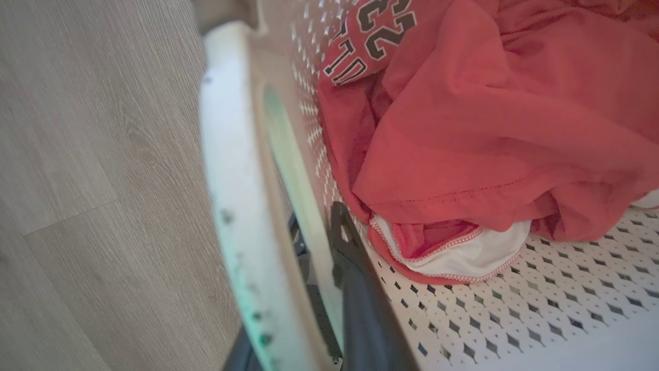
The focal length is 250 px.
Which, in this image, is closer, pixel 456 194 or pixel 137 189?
pixel 456 194

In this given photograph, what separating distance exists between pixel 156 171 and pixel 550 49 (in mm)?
455

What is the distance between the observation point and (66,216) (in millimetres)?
381

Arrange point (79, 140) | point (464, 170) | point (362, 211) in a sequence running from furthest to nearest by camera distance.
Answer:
point (79, 140) → point (362, 211) → point (464, 170)

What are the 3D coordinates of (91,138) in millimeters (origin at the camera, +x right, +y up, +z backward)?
(-349, 56, -360)

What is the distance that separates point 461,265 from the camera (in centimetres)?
15.4

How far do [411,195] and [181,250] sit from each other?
0.410m

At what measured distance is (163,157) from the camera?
37.4 centimetres

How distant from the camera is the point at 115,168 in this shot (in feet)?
1.220

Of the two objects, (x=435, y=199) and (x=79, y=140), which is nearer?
(x=435, y=199)

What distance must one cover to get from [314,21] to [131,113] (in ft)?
1.218

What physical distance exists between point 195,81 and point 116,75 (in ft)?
0.370

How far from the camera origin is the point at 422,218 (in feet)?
0.453

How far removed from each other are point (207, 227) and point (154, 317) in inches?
8.02

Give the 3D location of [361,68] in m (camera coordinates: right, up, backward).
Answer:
(0.019, 0.059, -0.138)

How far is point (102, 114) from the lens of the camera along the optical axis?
35.5cm

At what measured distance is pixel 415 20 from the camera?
0.391ft

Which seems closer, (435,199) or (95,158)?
(435,199)

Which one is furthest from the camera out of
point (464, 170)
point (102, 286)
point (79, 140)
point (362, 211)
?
point (102, 286)

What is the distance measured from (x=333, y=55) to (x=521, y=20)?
10.7cm

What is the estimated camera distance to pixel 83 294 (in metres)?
0.412

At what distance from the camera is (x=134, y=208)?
0.387 metres

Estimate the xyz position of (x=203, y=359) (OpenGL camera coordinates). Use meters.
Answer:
(-0.232, -0.343, -0.456)
